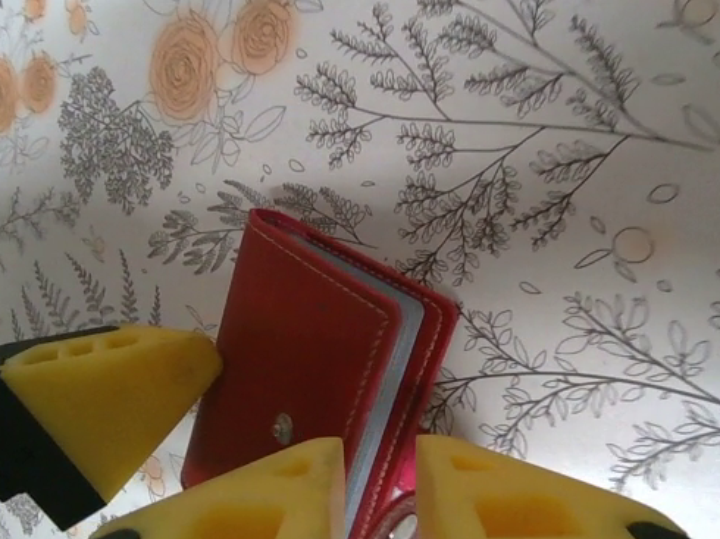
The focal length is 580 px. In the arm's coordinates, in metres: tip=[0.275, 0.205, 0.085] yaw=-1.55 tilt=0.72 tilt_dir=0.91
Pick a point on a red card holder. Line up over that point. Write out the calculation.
Red card holder: pixel (331, 342)
Where the gripper would land: (529, 372)
Offset right in the image ~ -0.045 m
Offset up in the image ~ 0.009 m
Image right, in the arm's axes = (cos(yaw), sin(yaw)) = (cos(-1.55), sin(-1.55)) = (0.021, -1.000)
Image up, in the arm's axes = (-sin(yaw), cos(yaw)) = (1.000, 0.021)
Move = offset right * image right + offset up * image up = -0.045 * (0.021, -1.000) + 0.009 * (1.000, 0.021) = (0.008, 0.045) m
Target = tip + move = (0.275, 0.205) + (0.008, 0.045) = (0.283, 0.250) m
Length of the move = sqrt(0.008**2 + 0.045**2) = 0.046 m
Lined up to begin with (within 0.02 m)? 0.046 >= 0.02, so no
